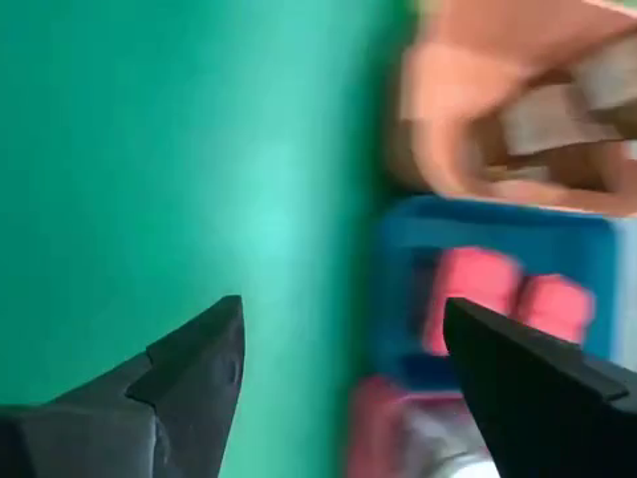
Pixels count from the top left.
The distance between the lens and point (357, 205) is 334 mm.
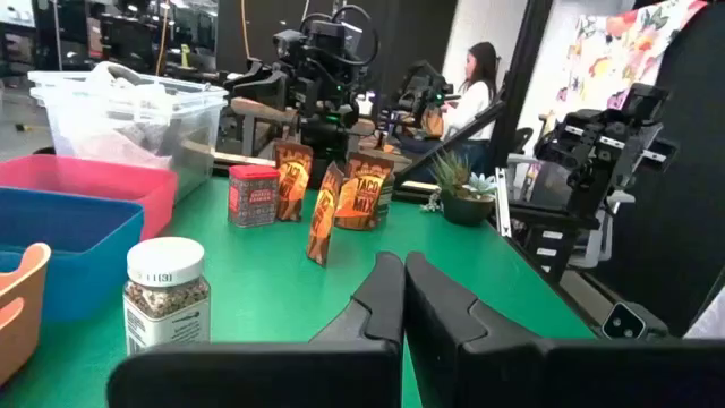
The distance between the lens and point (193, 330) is 261 mm.
